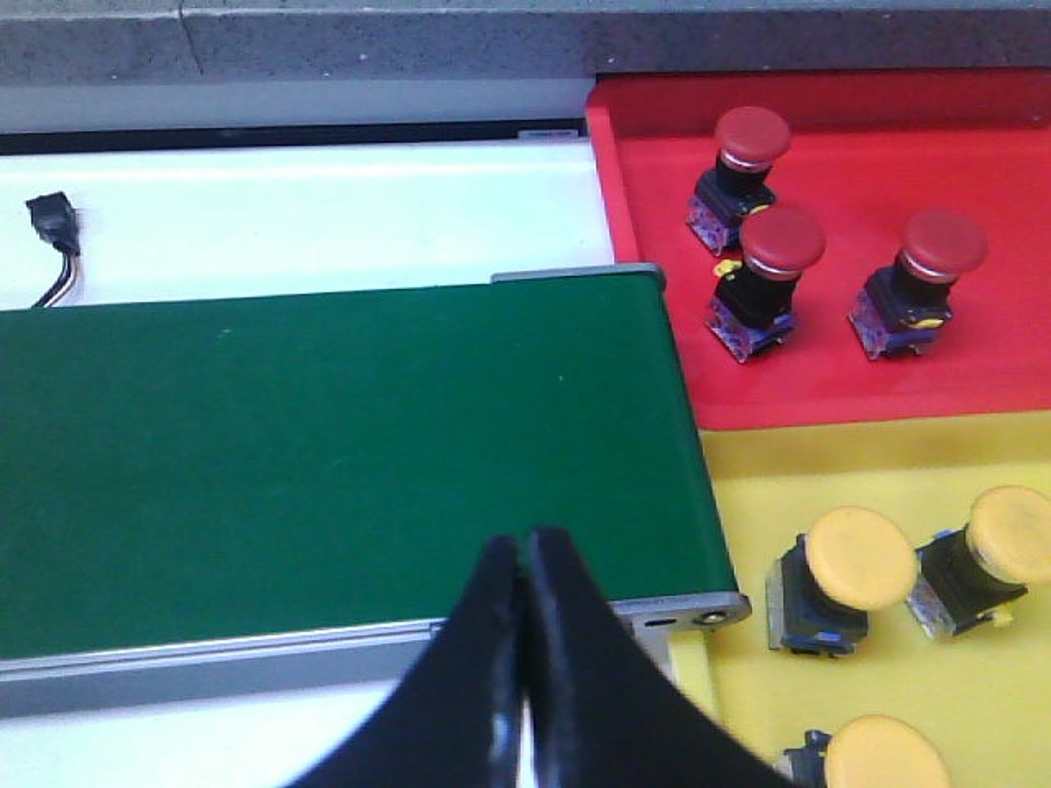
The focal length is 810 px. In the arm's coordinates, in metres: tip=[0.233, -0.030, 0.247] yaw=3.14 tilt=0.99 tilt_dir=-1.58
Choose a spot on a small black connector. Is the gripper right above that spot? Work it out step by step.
Small black connector: at (50, 222)
Where the gripper would land: below the picture
Gap right in the picture ≈ -0.261 m
Gap up in the picture ≈ 0.292 m
Picture right, in the arm's axes = (cos(yaw), sin(yaw)) = (cos(3.14), sin(3.14)) = (-1.000, 0.002)
Picture up, in the arm's axes = (-sin(yaw), cos(yaw)) = (-0.002, -1.000)
Move = gap right * picture right + gap up * picture up = -0.261 * (-1.000, 0.002) + 0.292 * (-0.002, -1.000) = (0.260, -0.293) m
Target = tip + move = (0.233, -0.030) + (0.260, -0.293) = (0.493, -0.323) m
Length of the move = sqrt(0.260^2 + (-0.293)^2) = 0.392 m
Lined up (within 0.02 m)? 0.392 >= 0.02, so no
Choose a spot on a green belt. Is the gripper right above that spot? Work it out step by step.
Green belt: at (330, 462)
Where the gripper would land: below the picture
Gap right in the picture ≈ -0.077 m
Gap up in the picture ≈ 0.114 m
Picture right, in the arm's axes = (cos(yaw), sin(yaw)) = (cos(3.14), sin(3.14)) = (-1.000, 0.002)
Picture up, in the arm's axes = (-sin(yaw), cos(yaw)) = (-0.002, -1.000)
Move = gap right * picture right + gap up * picture up = -0.077 * (-1.000, 0.002) + 0.114 * (-0.002, -1.000) = (0.077, -0.114) m
Target = tip + move = (0.233, -0.030) + (0.077, -0.114) = (0.310, -0.144) m
Length of the move = sqrt(0.077^2 + (-0.114)^2) = 0.138 m
Lined up (within 0.02 m)? 0.138 >= 0.02, so no
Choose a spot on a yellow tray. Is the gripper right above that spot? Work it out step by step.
Yellow tray: at (772, 494)
Where the gripper would land: below the picture
Gap right in the picture ≈ 0.112 m
Gap up in the picture ≈ 0.135 m
Picture right, in the arm's axes = (cos(yaw), sin(yaw)) = (cos(3.14), sin(3.14)) = (-1.000, 0.002)
Picture up, in the arm's axes = (-sin(yaw), cos(yaw)) = (-0.002, -1.000)
Move = gap right * picture right + gap up * picture up = 0.112 * (-1.000, 0.002) + 0.135 * (-0.002, -1.000) = (-0.112, -0.135) m
Target = tip + move = (0.233, -0.030) + (-0.112, -0.135) = (0.121, -0.165) m
Length of the move = sqrt((-0.112)^2 + (-0.135)^2) = 0.175 m
Lined up (within 0.02 m)? 0.175 >= 0.02, so no
